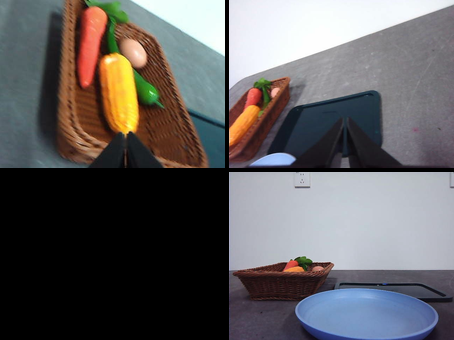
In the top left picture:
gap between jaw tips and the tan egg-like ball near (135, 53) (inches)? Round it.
13 inches
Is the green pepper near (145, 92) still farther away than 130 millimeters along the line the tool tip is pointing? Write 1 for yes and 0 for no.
1
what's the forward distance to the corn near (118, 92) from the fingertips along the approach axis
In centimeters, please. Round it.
20 centimeters
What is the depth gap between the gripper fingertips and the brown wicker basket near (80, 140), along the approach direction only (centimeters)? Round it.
9 centimeters
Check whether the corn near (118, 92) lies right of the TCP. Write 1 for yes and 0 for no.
0
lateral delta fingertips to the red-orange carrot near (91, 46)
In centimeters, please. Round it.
5 centimeters to the left
